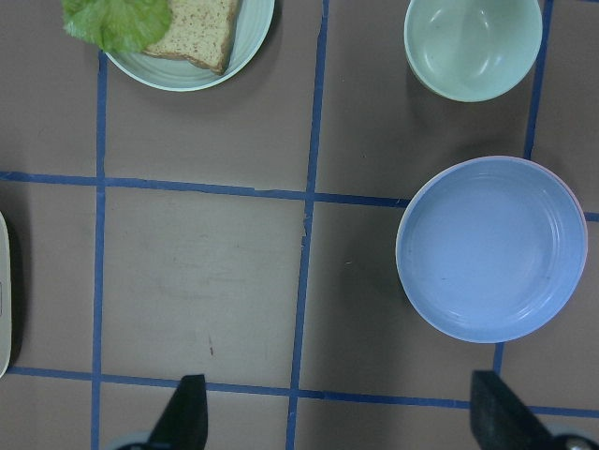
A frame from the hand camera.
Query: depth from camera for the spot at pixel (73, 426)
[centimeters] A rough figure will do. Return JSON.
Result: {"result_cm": 53}
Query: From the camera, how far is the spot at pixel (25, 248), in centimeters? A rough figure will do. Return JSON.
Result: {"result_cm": 51}
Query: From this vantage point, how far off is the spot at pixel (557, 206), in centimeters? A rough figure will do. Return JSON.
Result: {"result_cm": 48}
